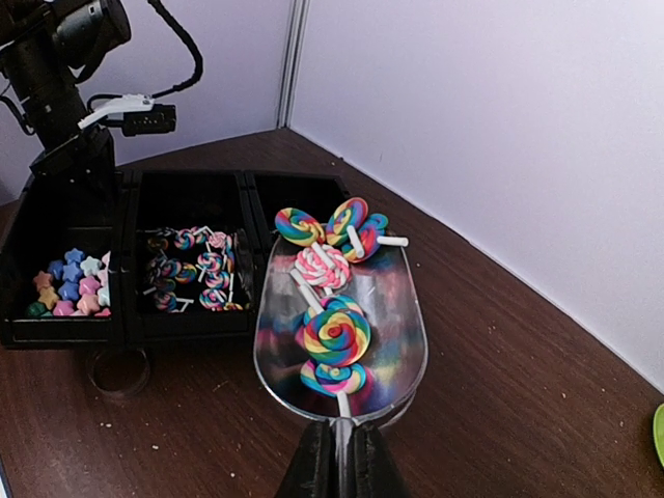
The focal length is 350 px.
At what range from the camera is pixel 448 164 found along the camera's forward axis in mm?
587

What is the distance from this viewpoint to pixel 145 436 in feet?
0.818

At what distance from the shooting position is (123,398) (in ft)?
0.882

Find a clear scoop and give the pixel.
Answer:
(407,311)

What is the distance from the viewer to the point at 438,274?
502 mm

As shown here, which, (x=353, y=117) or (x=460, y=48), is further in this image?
(x=353, y=117)

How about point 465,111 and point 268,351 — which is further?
point 465,111

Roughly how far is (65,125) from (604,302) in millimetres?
724

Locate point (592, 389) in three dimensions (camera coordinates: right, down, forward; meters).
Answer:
(0.354, 0.198, 0.370)

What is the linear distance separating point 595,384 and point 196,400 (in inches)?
19.93

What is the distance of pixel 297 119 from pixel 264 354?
32.02 inches

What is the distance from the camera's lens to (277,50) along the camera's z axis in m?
0.737

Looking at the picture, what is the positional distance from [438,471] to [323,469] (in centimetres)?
28.2

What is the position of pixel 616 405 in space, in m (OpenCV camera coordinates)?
(0.393, 0.223, 0.351)

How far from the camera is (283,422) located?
11.58 inches

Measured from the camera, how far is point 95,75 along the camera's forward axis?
0.474 meters

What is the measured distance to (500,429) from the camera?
1.044 feet

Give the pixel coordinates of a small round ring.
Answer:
(119, 371)
